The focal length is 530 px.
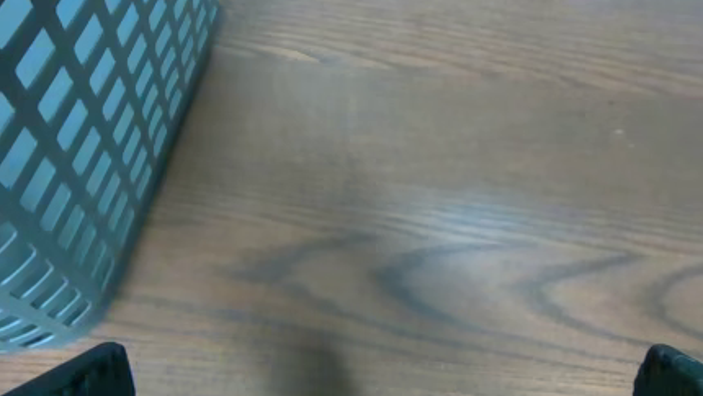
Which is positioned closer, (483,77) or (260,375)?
(260,375)

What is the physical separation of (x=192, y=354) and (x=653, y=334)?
0.34 meters

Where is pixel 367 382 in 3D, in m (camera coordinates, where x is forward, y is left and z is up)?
(0.371, -0.011, -0.127)

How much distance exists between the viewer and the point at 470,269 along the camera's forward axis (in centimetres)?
41.4

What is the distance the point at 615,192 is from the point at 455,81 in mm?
179

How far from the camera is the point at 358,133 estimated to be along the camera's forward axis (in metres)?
0.47

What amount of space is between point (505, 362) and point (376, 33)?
0.33 m

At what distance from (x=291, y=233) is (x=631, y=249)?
28.0 centimetres

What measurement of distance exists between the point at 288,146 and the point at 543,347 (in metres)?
0.26

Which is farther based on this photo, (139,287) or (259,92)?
(259,92)

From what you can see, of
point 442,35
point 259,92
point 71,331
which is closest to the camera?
point 71,331

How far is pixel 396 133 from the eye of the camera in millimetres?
474

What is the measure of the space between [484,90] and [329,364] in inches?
11.47

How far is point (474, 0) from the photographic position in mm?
565

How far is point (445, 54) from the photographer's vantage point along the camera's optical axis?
523 millimetres

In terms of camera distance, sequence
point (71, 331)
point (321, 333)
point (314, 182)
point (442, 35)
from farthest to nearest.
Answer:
point (442, 35), point (314, 182), point (321, 333), point (71, 331)

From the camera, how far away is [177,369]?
37.0 cm

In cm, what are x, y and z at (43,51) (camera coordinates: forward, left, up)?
(23.2, 13.2, 6.3)

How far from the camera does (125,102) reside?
1.057 ft

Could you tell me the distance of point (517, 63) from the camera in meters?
0.52

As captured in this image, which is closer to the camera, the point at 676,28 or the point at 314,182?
the point at 314,182

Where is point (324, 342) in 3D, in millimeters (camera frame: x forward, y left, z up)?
(382, 18, -103)

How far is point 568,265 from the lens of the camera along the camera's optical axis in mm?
419
